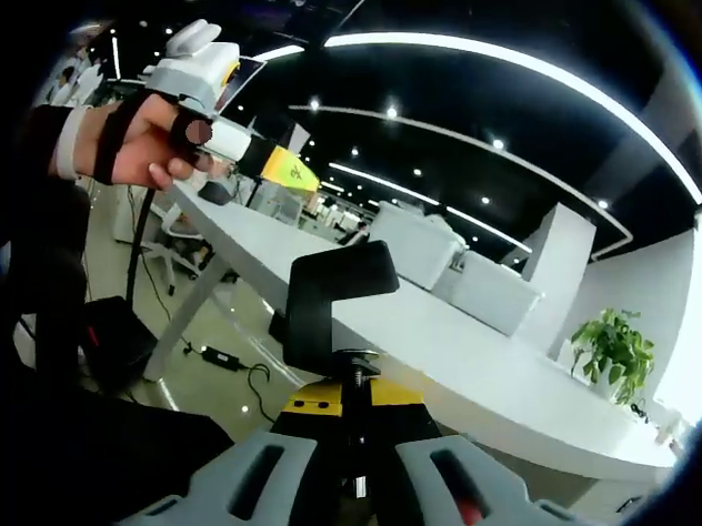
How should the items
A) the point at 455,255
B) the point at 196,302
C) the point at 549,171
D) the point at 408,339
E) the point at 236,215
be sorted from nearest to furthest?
the point at 408,339 < the point at 236,215 < the point at 196,302 < the point at 455,255 < the point at 549,171

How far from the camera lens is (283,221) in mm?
3481

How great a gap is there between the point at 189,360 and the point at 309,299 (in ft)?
3.659

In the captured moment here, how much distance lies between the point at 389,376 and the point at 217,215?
0.284m

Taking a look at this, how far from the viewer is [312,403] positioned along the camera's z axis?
7.5 centimetres

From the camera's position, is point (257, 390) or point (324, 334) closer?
point (324, 334)

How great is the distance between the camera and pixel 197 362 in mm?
855

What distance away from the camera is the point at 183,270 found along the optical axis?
4.943ft

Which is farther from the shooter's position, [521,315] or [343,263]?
[521,315]

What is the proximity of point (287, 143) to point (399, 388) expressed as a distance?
7.305 feet

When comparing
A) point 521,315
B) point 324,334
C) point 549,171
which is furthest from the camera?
point 549,171

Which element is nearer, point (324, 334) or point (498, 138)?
point (324, 334)

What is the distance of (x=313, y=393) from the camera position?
0.083 m

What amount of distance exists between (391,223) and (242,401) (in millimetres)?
1037

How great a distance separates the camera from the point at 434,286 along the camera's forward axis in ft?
3.428

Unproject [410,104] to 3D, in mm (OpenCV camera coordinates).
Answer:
(824, -2289, 2774)

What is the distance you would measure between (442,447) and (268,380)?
1.211 meters

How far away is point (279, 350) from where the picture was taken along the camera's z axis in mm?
1348

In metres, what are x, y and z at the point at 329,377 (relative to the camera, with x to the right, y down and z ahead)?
(-0.010, 0.052, 0.098)

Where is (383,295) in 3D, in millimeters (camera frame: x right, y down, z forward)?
(48, 48, 342)

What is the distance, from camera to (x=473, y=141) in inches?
99.25

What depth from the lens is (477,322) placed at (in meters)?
0.715

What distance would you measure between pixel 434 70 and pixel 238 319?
124.10 inches
